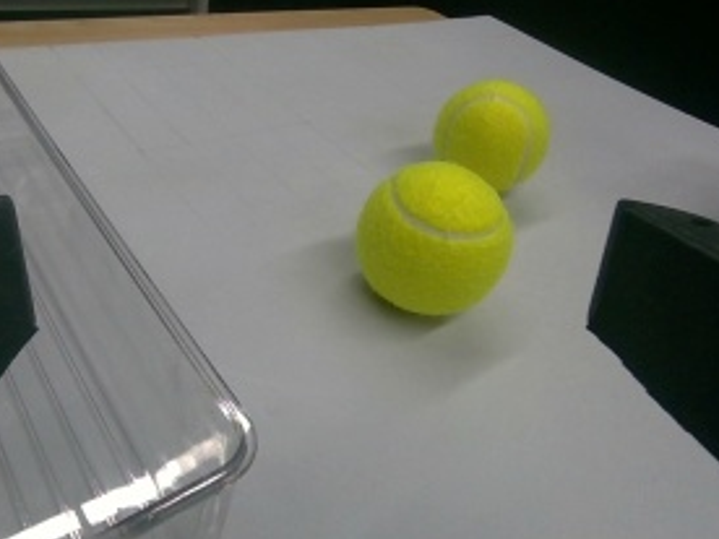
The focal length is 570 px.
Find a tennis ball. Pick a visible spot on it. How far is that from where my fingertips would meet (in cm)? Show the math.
Where the fingertips would meet: at (309, 228), depth ≈ 10.8 cm
Tennis ball: at (436, 230), depth ≈ 22.1 cm
Forward = object depth − fingertip depth = 22.1 − 10.8 = 11.3 cm
Right of the fingertips ≈ 5.5 cm
Down from the fingertips ≈ -0.4 cm
Total distance = √(forward² + right² + down²) = √(11.3² + 5.5² + (-0.4)²) = 12.6 cm
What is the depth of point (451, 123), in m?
0.325
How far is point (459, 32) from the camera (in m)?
0.625
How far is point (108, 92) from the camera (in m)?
0.368
